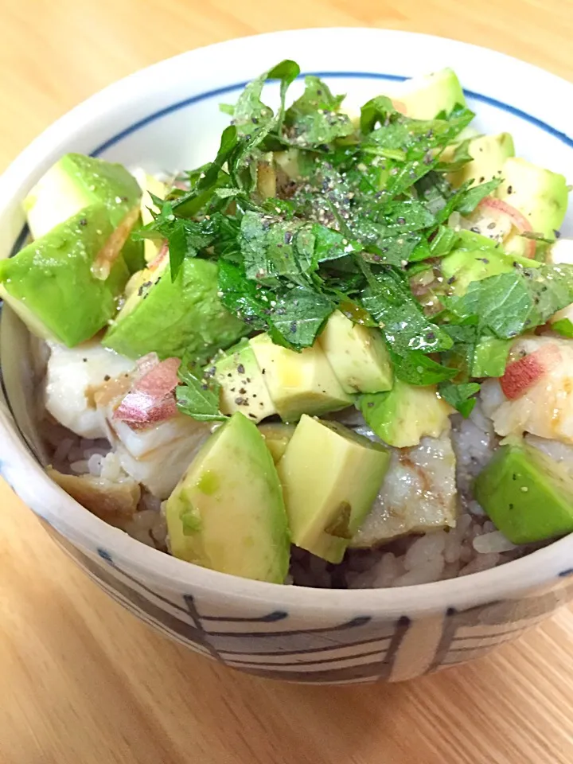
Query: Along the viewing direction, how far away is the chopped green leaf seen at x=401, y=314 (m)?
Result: Its depth is about 0.221 meters.
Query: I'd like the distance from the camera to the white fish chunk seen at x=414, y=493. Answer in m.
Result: Depth: 0.222 meters.
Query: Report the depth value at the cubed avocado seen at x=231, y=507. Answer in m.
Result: About 0.203 meters from the camera.
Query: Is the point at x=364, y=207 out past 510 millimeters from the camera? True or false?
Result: False
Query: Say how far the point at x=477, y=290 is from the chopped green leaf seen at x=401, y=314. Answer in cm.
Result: About 1.8 centimeters.
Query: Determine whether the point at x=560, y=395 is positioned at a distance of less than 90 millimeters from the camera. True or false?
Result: False
